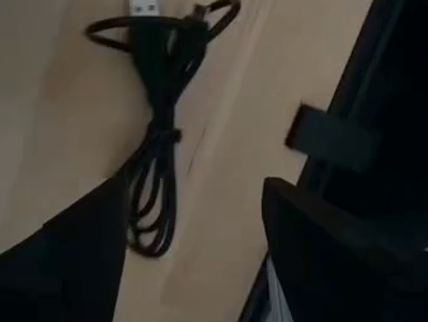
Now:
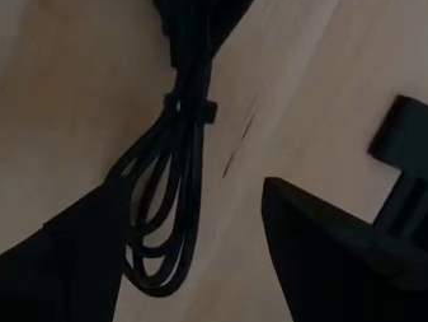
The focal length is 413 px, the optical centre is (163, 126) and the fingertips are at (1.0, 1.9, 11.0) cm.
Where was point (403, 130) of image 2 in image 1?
[305, 129]
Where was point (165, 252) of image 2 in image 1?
[155, 230]
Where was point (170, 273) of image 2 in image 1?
[160, 243]
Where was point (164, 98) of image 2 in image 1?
[146, 127]
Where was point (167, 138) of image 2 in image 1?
[148, 156]
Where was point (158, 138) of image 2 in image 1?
[144, 154]
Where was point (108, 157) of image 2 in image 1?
[109, 167]
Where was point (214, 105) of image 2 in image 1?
[179, 131]
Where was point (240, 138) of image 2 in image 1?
[197, 145]
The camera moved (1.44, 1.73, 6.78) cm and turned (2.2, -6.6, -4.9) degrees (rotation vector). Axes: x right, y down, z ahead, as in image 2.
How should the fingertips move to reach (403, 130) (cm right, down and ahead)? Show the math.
In image 1: (305, 129)
Lens distortion: small
Without the rotation = (305, 129) rotated by (-2.2, 6.6, 4.9) degrees = (359, 160)
Disparity in x = 359 − 403 = -44 px
Pixels from centre = 359 − 163 = 196 px
Depth = (focal length × move right − pixels from centre × move ahead) / disparity = (413 × 1.44 − 196 × 6.78) / (-44) = (594.72 − 1328.88) / (-44) = -734.16 / (-44) = 16.7 cm
Right of the camera = (x − centre x) × depth / focal length = (403 − 163) × 16.7 / 413 = 9.7 cm
Down from the camera = (y − centre y) × depth / focal length = (130 − 126) × 16.7 / 413 = 0.2 cm
Offset = (right, down, depth) − fingertips = (9.7, 0.2, 16.7) − (1.0, 1.9, 11.0) = (8.7, -1.7, 5.7) cm
Between the fingers? no
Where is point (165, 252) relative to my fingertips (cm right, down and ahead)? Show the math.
In image 1: (155, 230)
Lens distortion: small
Without the rotation = (155, 230) rotated by (-2.2, 6.6, 4.9) degrees = (193, 248)
Disparity in x = 193 − 165 = 28 px
Pixels from centre = 193 − 163 = 30 px
Depth = (focal length × move right − pixels from centre × move ahead) / disparity = (413 × 1.44 − 30 × 6.78) / 28 = (594.72 − 203.4) / 28 = 391.32 / 28 = 14.0 cm
Right of the camera = (x − centre x) × depth / focal length = (165 − 163) × 14.0 / 413 = 0.1 cm
Down from the camera = (y − centre y) × depth / focal length = (252 − 126) × 14.0 / 413 = 4.3 cm
Offset = (right, down, depth) − fingertips = (0.1, 4.3, 14.0) − (1.0, 1.9, 11.0) = (-0.9, 2.4, 3.0) cm
Between the fingers? no
